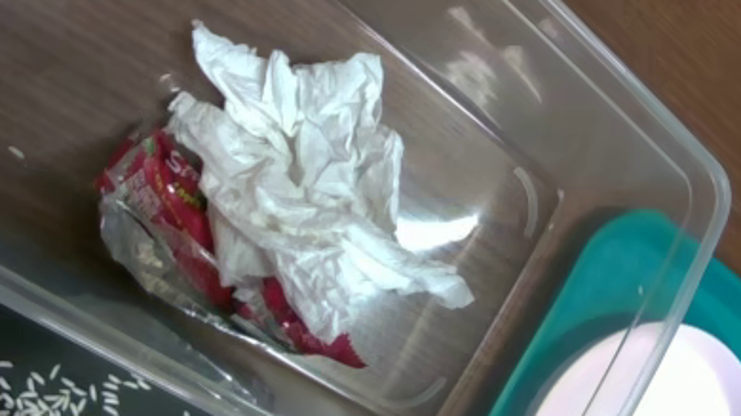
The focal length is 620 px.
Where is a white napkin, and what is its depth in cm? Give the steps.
Location: (299, 152)
Endpoints: (212, 205), (400, 140)
Size in the image = sqrt((400 - 212)^2 + (205 - 140)^2) = 199 px
Real size: about 8.6 cm
Distance = focal length * real size / size in the image = 620 * 8.6 / 199 = 26.8 cm
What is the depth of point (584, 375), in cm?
33.9
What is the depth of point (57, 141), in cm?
26.1
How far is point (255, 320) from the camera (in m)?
0.260
